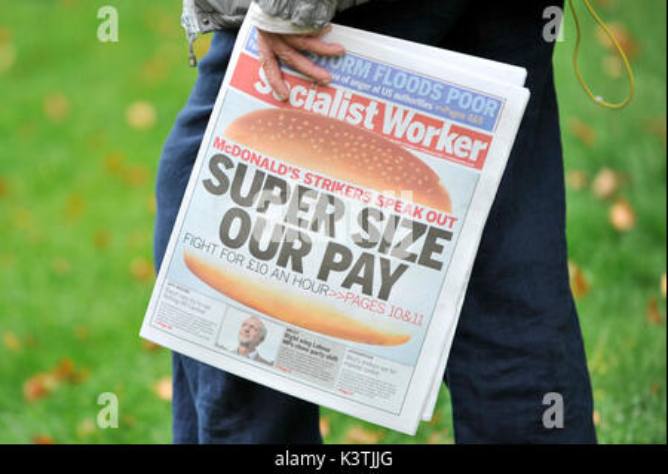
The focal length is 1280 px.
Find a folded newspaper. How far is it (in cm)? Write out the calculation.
Location: (337, 223)
Endpoints: (248, 378), (441, 51)
Size in pixels = sqrt((441 - 248)**2 + (378 - 51)**2) = 380 px
Actual size ~ 38.8 cm
Distance = focal length * actual size / size in pixels = 1280 * 38.8 / 380 = 130.7 cm
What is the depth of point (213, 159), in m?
1.329
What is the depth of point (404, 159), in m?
1.296
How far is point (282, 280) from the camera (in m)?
1.313
